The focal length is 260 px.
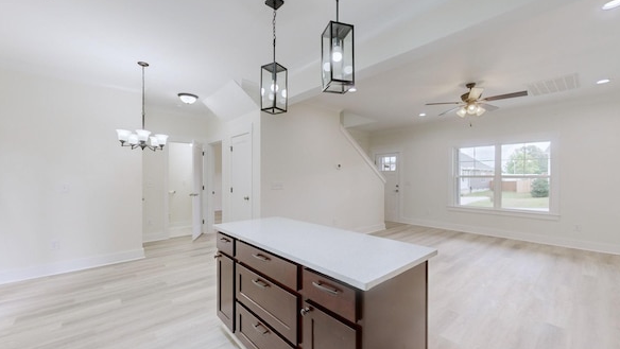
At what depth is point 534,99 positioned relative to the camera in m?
4.69

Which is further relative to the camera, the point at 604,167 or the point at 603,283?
the point at 604,167

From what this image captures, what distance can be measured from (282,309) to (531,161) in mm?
6137

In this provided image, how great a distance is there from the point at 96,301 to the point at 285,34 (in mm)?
3414

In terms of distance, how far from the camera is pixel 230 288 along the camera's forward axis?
2016 mm

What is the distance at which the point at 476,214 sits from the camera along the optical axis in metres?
5.93

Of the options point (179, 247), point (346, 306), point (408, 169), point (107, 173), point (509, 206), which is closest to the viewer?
point (346, 306)

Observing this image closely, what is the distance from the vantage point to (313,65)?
3.19m

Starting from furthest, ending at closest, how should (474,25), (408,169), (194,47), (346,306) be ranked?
(408,169)
(194,47)
(474,25)
(346,306)

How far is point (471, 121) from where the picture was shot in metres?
6.00

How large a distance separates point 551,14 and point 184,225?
678cm

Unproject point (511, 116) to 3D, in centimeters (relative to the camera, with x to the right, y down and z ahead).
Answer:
(425, -123, 542)

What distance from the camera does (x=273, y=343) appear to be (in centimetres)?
161

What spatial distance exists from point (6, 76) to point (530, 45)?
615cm

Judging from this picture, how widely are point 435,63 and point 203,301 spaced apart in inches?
151

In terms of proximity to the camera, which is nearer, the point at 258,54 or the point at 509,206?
the point at 258,54

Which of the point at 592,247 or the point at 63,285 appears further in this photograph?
the point at 592,247

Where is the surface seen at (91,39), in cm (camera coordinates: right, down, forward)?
(-221, -136, 261)

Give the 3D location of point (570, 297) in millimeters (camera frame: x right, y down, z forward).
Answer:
(2838, 1342, 2778)

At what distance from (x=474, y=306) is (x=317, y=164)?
315 cm

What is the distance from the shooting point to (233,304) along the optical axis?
1991 millimetres

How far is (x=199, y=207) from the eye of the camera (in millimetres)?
5227

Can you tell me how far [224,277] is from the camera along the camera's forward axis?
2106 millimetres
